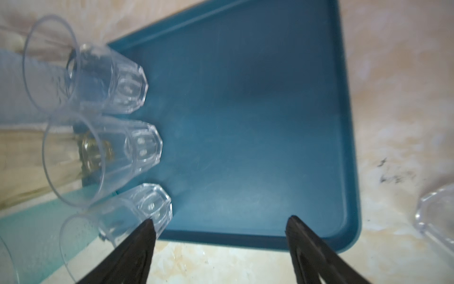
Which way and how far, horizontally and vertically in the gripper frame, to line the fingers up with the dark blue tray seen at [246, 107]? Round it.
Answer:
Right by 3 centimeters / up by 3 centimeters.
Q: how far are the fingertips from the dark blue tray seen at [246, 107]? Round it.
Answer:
13 centimeters.
